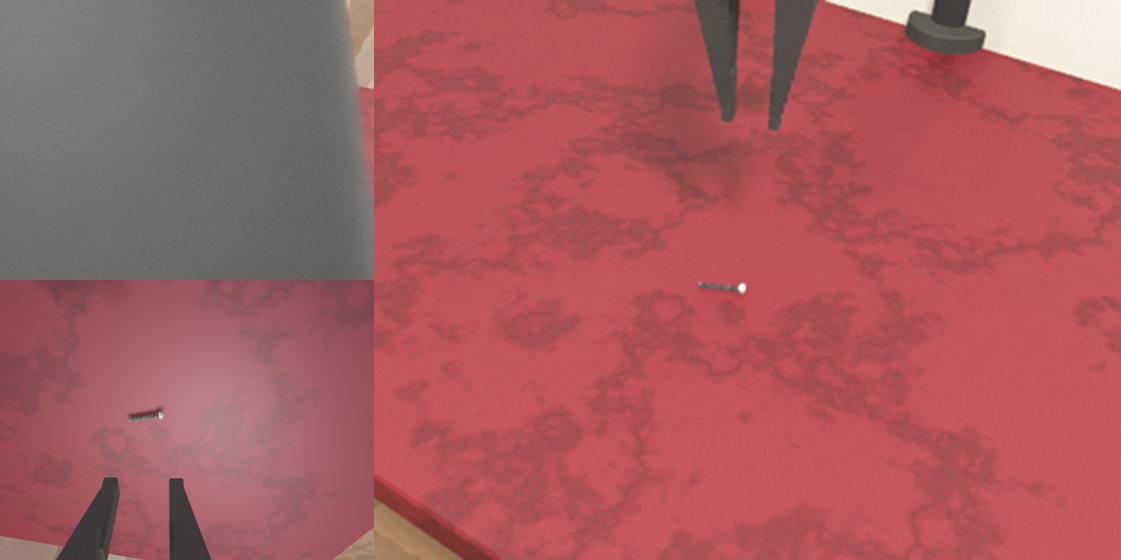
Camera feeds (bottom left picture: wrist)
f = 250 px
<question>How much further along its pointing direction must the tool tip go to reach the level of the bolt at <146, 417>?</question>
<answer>Approx. 5 in</answer>
